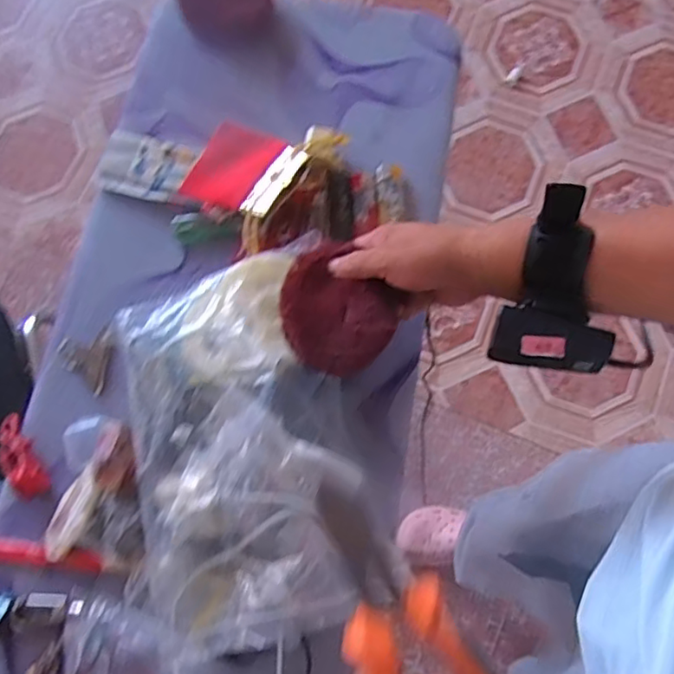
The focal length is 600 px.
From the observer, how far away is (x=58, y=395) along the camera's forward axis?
0.472 meters

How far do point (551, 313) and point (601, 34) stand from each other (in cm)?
135.8

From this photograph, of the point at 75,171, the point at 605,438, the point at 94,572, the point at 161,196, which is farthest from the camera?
the point at 75,171

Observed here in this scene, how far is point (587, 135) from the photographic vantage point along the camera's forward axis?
1359mm

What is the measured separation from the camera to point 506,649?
1.050 m

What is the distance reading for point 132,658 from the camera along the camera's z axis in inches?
16.09

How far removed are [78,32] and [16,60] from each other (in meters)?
0.160

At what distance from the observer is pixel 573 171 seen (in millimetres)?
1322

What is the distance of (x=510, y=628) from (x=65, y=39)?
5.262 ft

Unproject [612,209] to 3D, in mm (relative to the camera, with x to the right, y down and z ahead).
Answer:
(594, -275, 1294)

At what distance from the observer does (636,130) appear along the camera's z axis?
133.4 cm

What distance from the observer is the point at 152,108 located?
544 mm

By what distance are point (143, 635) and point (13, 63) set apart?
1481 millimetres

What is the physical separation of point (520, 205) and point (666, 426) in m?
0.528

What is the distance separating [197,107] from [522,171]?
98.1 centimetres

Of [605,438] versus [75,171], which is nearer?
[605,438]

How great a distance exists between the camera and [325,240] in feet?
1.499

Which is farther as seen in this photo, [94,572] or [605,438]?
[605,438]

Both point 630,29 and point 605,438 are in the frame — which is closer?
point 605,438

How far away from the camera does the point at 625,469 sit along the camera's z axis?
1.591 feet

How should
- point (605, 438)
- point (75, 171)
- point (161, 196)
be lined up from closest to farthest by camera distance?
point (161, 196) < point (605, 438) < point (75, 171)

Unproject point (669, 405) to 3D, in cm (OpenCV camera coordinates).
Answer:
(64.6, 13.4, 116.9)

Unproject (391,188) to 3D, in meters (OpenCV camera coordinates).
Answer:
(0.045, -0.125, 0.506)
